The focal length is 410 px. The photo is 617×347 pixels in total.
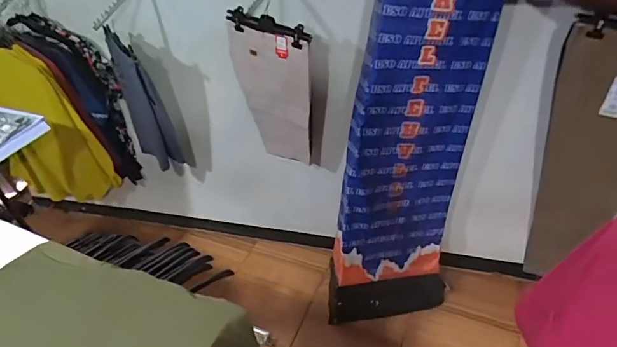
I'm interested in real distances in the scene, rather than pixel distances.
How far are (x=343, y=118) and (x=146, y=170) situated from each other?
1.059 metres

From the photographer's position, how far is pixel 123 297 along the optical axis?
589 millimetres

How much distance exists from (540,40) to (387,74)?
0.428m

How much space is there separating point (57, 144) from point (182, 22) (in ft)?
2.428

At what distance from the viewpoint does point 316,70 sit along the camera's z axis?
1371 mm

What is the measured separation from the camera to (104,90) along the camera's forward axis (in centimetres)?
175.1

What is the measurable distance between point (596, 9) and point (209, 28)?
3.793 ft

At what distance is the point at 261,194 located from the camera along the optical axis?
184.5cm

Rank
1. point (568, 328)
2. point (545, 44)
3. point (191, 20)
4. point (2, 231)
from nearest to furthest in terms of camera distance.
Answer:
point (568, 328), point (2, 231), point (545, 44), point (191, 20)

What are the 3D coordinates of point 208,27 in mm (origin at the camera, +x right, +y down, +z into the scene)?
(-358, -527, 1475)

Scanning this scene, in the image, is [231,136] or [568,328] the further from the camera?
[231,136]

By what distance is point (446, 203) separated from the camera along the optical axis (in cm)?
150.0

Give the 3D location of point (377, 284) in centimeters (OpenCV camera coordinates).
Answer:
(26.0, 41.9, 154.8)

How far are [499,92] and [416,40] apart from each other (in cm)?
32.8

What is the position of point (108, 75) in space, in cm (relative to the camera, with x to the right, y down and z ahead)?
(-82.9, -40.4, 170.0)

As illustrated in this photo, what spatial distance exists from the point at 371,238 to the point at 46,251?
1.031 metres

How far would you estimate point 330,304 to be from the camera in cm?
156.4

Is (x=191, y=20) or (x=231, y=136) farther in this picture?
(x=231, y=136)

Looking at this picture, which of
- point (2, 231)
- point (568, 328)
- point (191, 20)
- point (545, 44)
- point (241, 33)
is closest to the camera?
point (568, 328)

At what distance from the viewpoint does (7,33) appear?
59.35 inches

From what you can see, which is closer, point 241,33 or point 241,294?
point 241,33

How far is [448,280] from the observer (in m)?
1.585

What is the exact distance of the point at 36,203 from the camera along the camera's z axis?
7.508ft
